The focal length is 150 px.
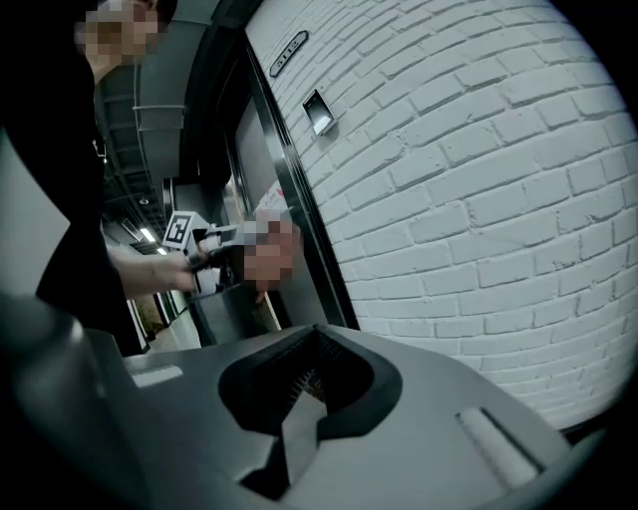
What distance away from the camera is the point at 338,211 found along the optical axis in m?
0.419

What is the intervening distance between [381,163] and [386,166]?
0.014m

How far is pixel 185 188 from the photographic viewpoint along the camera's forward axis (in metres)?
1.567

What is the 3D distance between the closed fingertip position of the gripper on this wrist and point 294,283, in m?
0.892

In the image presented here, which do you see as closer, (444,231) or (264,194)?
(444,231)

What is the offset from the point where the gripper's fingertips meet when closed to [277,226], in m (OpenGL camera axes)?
(-0.063, 0.096, -0.136)

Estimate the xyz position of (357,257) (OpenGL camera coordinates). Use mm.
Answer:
(106, -14, -414)

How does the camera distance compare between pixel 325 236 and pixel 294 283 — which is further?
pixel 294 283

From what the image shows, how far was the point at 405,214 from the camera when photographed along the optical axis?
0.986 ft

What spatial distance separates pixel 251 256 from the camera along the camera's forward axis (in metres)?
0.215

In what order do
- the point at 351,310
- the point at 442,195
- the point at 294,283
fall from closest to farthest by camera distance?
the point at 442,195 → the point at 351,310 → the point at 294,283

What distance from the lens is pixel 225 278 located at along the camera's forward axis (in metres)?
0.226

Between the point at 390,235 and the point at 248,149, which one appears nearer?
the point at 390,235

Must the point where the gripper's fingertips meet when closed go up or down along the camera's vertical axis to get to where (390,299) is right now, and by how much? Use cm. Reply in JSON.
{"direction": "down", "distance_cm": 7.3}

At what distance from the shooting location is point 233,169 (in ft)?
3.813

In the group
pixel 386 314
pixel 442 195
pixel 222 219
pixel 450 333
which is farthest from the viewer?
pixel 222 219

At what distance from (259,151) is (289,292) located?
3.488 feet

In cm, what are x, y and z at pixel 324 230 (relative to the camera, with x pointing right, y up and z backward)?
(1.5, 6.8, -46.1)

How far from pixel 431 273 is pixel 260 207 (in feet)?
3.746

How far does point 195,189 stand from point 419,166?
2.484m

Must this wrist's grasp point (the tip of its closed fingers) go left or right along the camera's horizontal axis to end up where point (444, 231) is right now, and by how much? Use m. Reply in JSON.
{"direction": "right", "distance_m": 0.259}

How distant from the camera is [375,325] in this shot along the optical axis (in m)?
0.422

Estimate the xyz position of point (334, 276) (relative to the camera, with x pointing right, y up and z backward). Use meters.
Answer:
(0.046, -0.074, -0.458)

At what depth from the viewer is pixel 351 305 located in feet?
1.520

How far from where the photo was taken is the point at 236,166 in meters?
1.186

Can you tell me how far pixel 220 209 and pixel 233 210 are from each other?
18.0 centimetres

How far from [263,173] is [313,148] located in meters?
0.706
